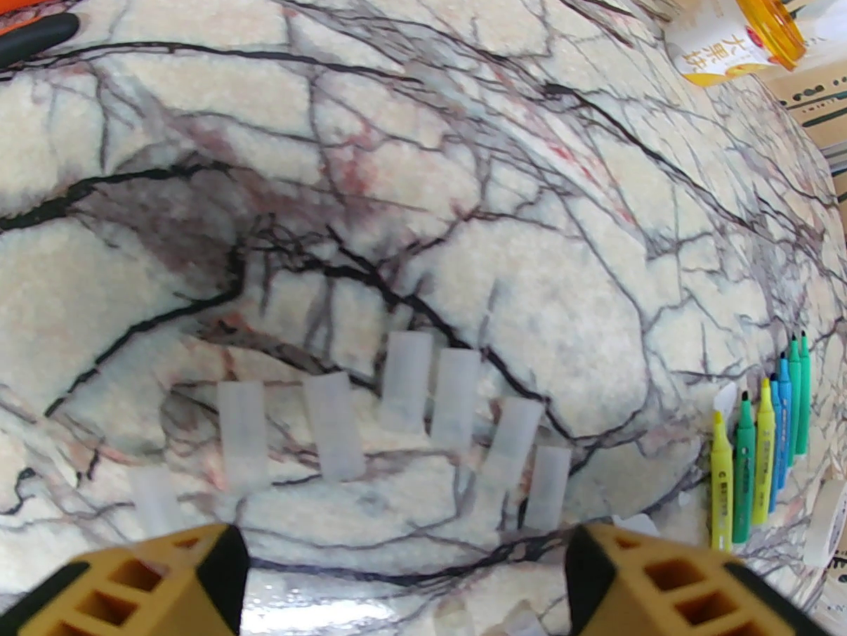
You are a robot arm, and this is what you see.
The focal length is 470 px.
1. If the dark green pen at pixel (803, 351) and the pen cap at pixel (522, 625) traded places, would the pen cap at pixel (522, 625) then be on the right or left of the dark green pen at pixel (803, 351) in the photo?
Right.
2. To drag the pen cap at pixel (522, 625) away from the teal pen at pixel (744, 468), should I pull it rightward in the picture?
No.
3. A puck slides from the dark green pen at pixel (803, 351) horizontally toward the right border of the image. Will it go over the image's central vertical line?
No.
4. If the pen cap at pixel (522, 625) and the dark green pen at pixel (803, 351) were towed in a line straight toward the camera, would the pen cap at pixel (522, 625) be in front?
Yes.
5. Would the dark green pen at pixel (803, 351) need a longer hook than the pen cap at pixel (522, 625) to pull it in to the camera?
Yes.
